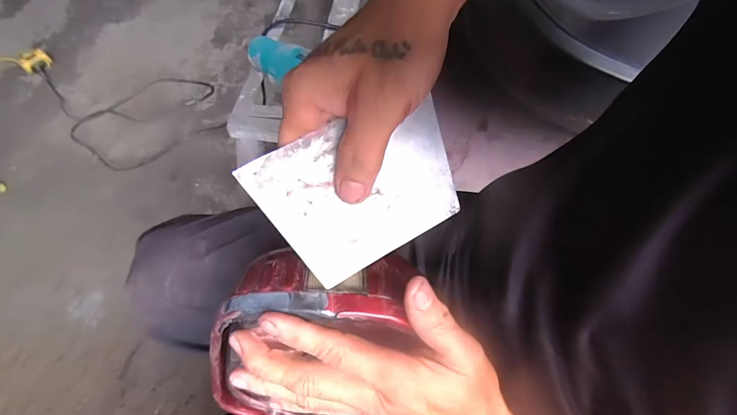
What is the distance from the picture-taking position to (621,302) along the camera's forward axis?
21.1 centimetres

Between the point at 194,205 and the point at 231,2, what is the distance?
903mm

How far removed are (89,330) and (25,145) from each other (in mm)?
631

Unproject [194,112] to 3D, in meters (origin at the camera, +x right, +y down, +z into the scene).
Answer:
(-0.510, -0.277, 1.061)

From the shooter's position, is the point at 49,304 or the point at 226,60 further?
the point at 226,60

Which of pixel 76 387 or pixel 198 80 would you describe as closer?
pixel 76 387

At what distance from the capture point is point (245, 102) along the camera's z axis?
0.58 meters

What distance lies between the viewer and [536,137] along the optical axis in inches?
41.67

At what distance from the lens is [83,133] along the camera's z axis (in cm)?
103.3

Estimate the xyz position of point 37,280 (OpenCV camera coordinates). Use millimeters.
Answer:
(-717, 159, 784)

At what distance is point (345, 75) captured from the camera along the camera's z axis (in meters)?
0.18

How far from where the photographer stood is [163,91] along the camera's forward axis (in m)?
1.10

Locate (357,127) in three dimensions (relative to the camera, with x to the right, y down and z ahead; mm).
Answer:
(-6, -41, 188)

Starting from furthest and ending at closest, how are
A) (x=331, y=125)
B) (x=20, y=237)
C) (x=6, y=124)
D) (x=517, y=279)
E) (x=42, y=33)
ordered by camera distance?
(x=42, y=33)
(x=6, y=124)
(x=20, y=237)
(x=517, y=279)
(x=331, y=125)

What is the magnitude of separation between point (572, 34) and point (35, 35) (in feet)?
5.77

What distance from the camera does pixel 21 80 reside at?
1156mm

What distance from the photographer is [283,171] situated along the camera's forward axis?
20.2 centimetres

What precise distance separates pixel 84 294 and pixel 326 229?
2.636ft

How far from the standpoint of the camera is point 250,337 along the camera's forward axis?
23.0 centimetres

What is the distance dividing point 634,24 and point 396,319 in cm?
47.5

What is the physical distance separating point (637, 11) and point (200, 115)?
3.355 ft

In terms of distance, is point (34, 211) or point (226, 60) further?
point (226, 60)

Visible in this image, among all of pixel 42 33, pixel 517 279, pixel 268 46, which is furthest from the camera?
pixel 42 33
